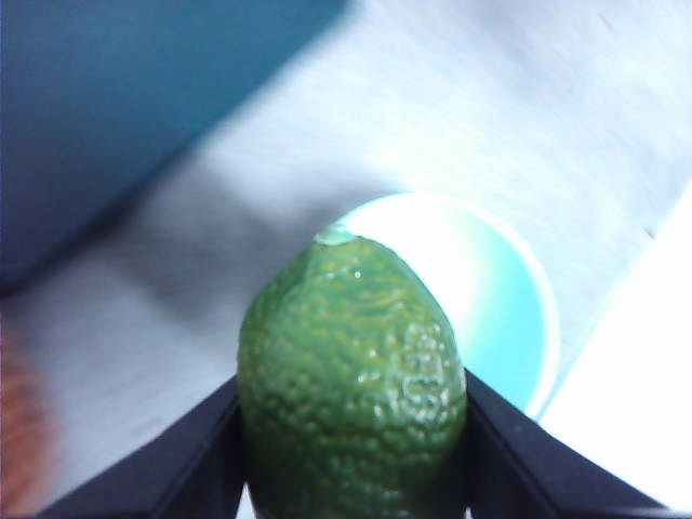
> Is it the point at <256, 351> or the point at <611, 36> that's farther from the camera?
The point at <611, 36>
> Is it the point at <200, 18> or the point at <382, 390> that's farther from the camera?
The point at <200, 18>
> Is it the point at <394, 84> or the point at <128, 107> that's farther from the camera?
The point at <394, 84>
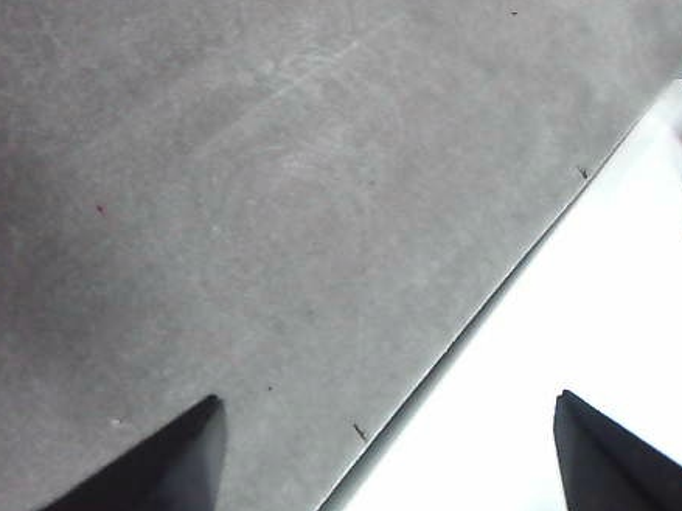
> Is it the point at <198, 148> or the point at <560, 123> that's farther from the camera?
The point at <560, 123>
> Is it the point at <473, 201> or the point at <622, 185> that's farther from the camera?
The point at <622, 185>
